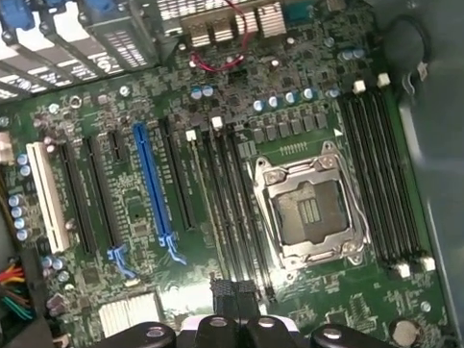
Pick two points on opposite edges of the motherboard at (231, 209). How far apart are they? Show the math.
Physical span ≈ 31.0 cm
Opposite edges: (41, 256), (409, 166)
Span in pixels = √((409 - 41)² + (256 - 166)²) = 379 px
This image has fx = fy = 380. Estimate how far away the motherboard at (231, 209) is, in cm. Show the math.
Distance = focal length × physical span / span in pixels = 380 × 31.0 / 379 = 31.1 cm
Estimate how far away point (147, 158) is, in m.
0.299
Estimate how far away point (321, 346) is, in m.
0.090
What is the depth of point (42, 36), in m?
0.202
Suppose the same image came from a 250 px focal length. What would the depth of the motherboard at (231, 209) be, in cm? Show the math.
Distance = focal length × physical span / span in pixels = 250 × 31.0 / 379 = 20.4 cm
